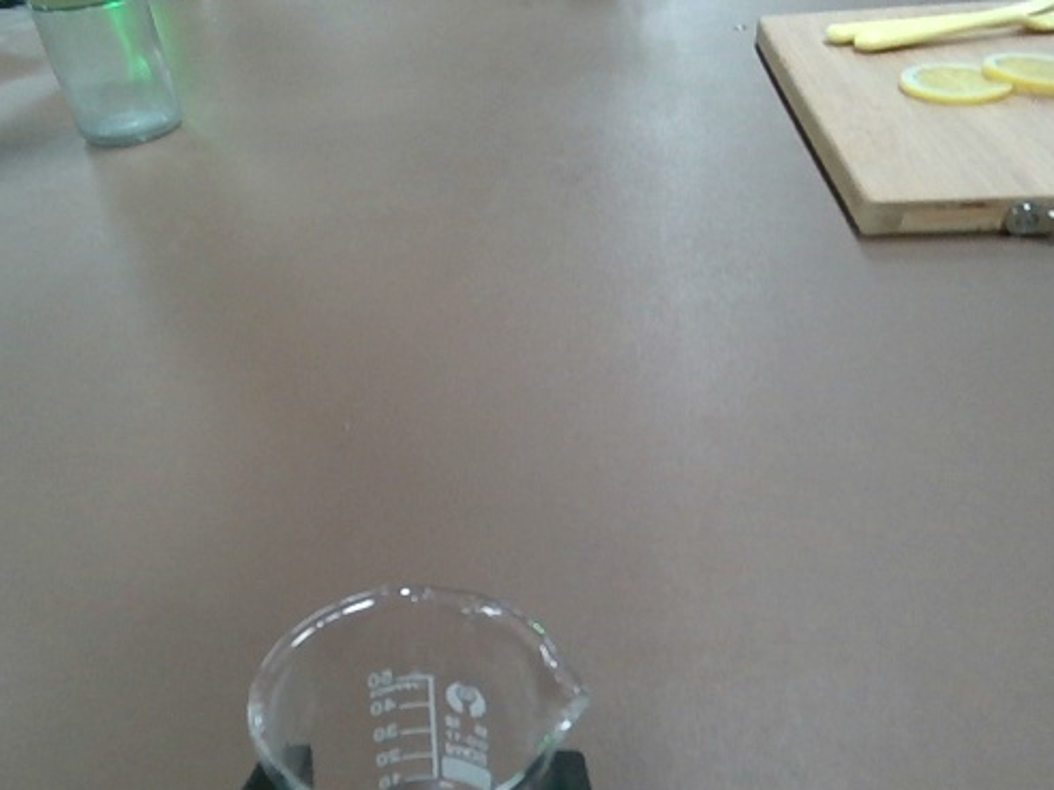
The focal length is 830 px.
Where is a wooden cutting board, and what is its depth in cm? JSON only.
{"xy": [913, 168], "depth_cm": 38.7}
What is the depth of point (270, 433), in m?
0.302
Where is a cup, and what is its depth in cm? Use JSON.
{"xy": [95, 20], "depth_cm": 51.3}
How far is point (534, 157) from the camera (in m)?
0.478
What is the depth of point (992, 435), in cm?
26.7
